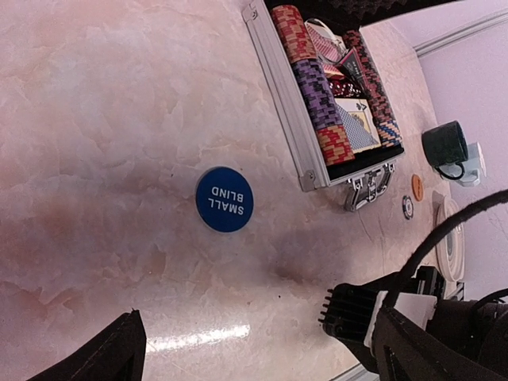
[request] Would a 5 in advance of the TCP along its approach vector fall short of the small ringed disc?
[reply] yep
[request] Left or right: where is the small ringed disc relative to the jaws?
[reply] right
